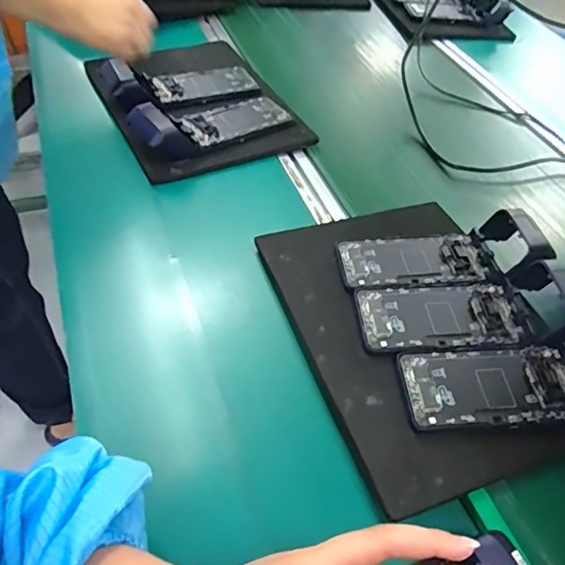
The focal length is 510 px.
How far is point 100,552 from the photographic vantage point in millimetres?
282

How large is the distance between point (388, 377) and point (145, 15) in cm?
51.8

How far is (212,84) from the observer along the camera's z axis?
0.815 meters

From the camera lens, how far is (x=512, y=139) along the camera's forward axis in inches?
35.42

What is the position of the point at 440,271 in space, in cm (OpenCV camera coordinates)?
(17.0, -1.1, 53.9)

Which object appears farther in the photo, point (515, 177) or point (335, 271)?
point (515, 177)

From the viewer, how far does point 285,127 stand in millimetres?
758

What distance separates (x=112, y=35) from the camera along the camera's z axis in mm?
622

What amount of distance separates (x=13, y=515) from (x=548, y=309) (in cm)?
53.0

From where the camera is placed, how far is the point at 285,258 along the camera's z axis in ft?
1.853

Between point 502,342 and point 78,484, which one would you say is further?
point 502,342

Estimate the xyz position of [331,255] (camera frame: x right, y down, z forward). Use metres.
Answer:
(0.055, -0.030, 0.562)

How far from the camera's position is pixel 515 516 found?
37.8 centimetres

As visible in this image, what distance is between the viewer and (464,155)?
93.9cm

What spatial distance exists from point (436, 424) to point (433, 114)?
28.23 inches

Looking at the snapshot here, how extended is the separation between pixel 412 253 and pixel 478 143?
18.88 inches

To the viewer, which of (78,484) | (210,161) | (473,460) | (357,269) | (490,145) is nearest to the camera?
(78,484)

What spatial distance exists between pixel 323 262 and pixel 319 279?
2.6 centimetres

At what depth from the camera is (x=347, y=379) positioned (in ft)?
1.482

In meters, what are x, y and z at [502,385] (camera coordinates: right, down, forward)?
(0.197, 0.092, 0.439)

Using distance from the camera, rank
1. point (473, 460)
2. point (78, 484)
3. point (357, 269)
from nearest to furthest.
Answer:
1. point (78, 484)
2. point (473, 460)
3. point (357, 269)

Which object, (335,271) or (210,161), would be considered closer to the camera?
(335,271)

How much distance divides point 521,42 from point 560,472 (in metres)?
1.156
